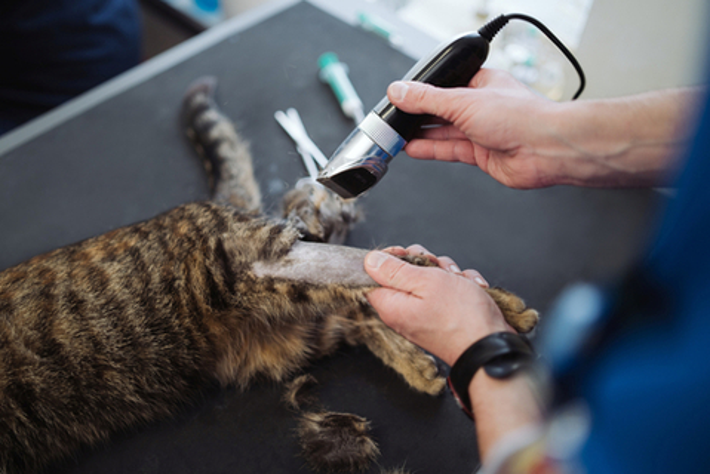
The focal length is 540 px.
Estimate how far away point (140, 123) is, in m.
0.663
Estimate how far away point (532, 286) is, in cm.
52.6
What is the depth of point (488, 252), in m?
0.551
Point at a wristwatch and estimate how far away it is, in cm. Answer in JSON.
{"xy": [491, 360], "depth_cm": 34.3}
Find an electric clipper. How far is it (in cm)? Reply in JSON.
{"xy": [403, 126], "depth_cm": 44.5}
